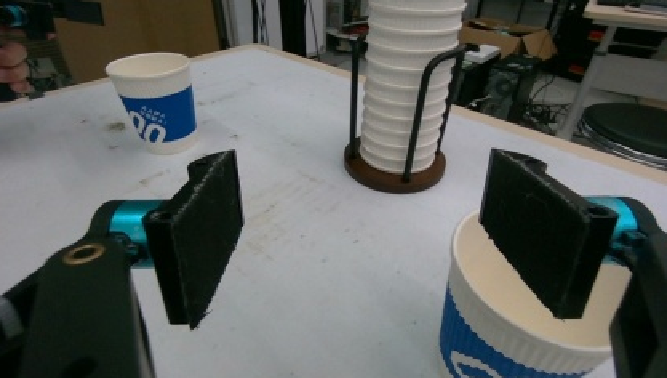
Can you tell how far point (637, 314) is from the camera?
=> 63 millimetres.
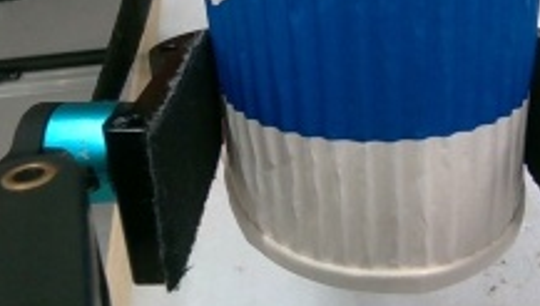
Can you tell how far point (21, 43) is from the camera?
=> 1676 millimetres.
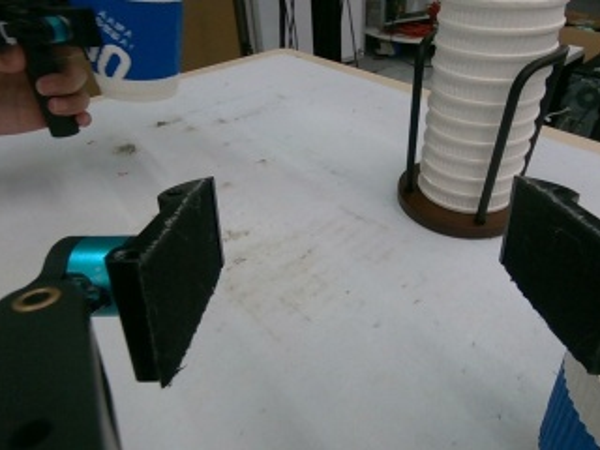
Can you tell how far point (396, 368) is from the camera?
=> 219 millimetres.
